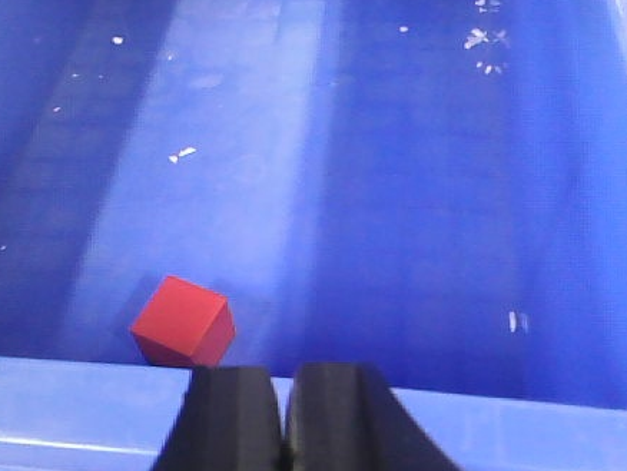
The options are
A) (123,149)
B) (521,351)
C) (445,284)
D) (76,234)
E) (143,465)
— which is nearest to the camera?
(143,465)

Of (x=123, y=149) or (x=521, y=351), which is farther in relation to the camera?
(x=123, y=149)

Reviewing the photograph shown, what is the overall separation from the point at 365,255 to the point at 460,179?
0.083m

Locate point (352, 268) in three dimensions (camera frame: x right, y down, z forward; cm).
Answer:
(2.2, 1.8, 39.5)

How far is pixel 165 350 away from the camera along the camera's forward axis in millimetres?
327

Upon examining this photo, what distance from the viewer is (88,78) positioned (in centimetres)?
50.6

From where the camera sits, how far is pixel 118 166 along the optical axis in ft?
1.484

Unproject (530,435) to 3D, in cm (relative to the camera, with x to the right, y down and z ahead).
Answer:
(4.9, 4.5, 16.4)

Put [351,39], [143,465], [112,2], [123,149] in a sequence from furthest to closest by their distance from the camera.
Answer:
[112,2], [351,39], [123,149], [143,465]

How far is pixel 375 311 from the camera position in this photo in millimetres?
377

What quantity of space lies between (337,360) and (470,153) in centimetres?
16.9

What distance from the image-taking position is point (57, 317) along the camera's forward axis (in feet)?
1.261

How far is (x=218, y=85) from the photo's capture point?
1.633ft

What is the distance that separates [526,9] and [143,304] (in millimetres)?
281

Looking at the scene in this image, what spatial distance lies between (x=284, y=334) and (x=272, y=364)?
0.060ft

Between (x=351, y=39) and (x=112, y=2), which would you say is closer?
(x=351, y=39)

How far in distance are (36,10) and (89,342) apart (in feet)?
0.792

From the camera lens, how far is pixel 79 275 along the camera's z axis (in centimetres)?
40.1

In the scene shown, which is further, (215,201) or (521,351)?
(215,201)

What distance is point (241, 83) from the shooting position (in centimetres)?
49.8

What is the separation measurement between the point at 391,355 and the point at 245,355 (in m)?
0.074

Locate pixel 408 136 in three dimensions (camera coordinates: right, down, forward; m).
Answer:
(0.062, -0.064, 0.460)

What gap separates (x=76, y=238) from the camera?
1.371 feet
